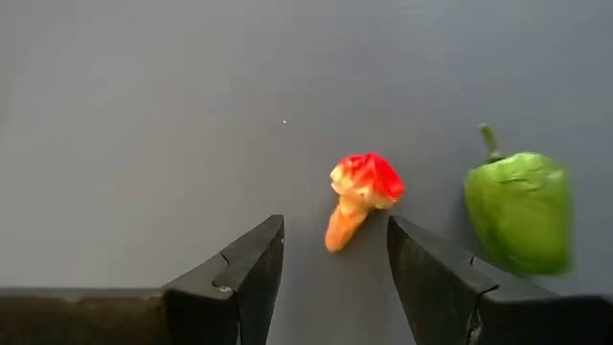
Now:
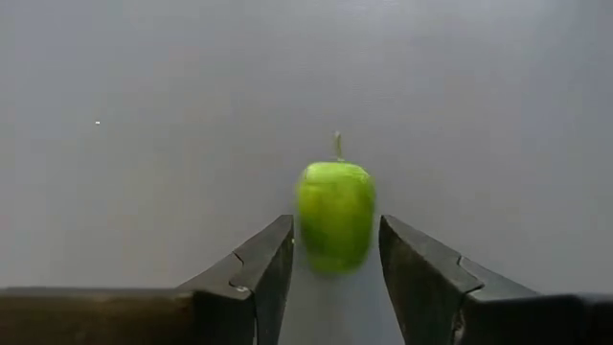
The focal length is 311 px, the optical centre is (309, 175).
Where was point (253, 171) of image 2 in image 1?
[431, 154]
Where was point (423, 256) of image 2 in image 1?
on the gripper
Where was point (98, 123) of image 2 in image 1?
[281, 120]
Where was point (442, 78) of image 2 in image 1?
out of view
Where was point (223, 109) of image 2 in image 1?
[391, 95]
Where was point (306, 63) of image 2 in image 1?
[469, 35]
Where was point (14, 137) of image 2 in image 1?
[221, 140]
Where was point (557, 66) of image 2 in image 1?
out of view
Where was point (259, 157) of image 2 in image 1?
[434, 140]
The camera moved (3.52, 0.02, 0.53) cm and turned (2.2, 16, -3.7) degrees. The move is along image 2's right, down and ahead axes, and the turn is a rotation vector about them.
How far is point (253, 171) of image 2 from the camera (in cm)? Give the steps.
In image 1: (431, 154)
Lens distortion: small
Without the rotation = (431, 154) rotated by (-2.2, -16, 3.7) degrees = (339, 172)
Disparity in x = 339 − 253 = 86 px
Pixels from centre = 339 − 309 = 30 px
Depth = (focal length × move right − pixels from centre × move ahead) ÷ disparity = (311 × 3.52 − 30 × 0.53) ÷ 86 = (1094.72 − 15.9) ÷ 86 = 1078.82 ÷ 86 = 12.5 cm
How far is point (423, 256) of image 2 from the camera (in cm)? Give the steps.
In image 1: it moves with the camera, so can't triangulate
Depth ≈ 7.4 cm
